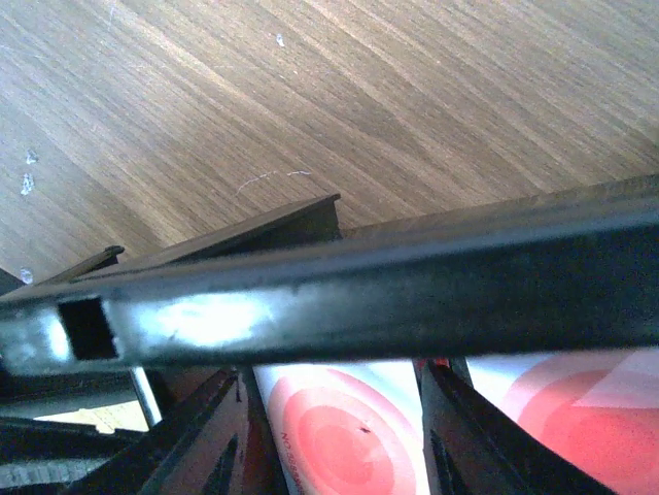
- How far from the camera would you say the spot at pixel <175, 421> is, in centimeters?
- 6.7 centimeters
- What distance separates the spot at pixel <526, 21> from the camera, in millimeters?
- 89 millimeters
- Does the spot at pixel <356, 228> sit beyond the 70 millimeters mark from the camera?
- Yes
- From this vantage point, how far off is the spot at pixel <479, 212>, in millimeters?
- 95 millimeters
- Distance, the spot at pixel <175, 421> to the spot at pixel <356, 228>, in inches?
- 2.6 inches
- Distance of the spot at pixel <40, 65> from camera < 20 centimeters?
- Yes
